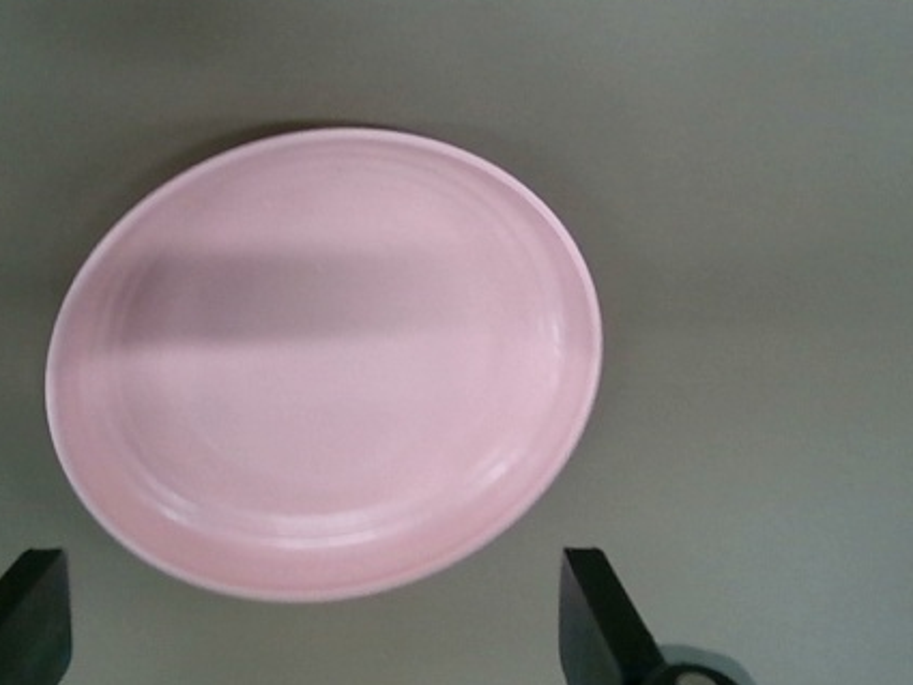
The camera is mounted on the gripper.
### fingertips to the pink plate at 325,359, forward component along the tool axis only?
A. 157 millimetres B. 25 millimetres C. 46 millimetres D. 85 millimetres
A.

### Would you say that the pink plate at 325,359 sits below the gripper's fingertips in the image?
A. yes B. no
B.

